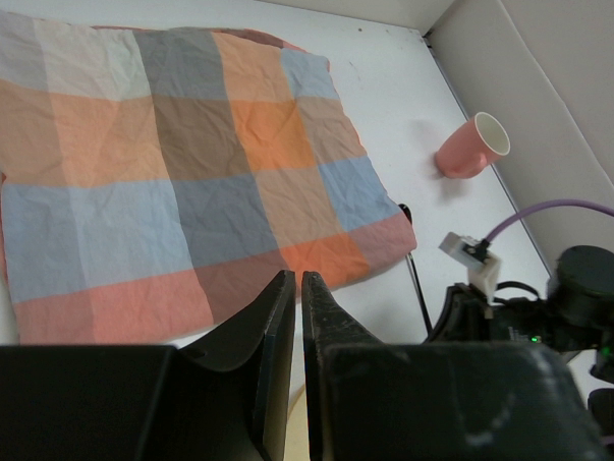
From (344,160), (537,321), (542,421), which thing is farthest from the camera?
(344,160)

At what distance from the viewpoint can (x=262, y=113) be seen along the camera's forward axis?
532mm

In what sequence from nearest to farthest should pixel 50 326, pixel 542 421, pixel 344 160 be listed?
pixel 542 421
pixel 50 326
pixel 344 160

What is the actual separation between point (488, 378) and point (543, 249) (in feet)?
2.971

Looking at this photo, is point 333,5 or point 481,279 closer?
point 481,279

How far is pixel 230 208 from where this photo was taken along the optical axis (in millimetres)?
459

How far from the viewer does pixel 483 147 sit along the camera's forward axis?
622 mm

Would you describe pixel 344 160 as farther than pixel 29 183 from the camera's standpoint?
Yes

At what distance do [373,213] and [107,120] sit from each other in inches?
13.57

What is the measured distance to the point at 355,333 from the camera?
86 millimetres

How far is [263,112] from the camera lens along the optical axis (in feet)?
1.752

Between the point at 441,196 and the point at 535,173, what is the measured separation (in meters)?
0.266

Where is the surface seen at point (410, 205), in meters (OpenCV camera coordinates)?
(0.164, -0.040, 0.629)

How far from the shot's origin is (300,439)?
1.279 feet

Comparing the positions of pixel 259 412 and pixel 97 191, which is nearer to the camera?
pixel 259 412

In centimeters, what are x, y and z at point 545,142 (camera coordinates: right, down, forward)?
(46.7, -17.2, 77.0)

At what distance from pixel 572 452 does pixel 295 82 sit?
59.6 cm

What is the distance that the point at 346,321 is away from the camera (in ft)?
0.308

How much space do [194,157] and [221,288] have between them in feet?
0.515

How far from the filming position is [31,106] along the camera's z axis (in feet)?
1.254

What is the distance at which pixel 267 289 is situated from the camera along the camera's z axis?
12.2cm

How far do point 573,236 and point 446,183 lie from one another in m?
0.292

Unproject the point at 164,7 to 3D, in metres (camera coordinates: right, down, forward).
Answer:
(-0.194, -0.304, 0.543)
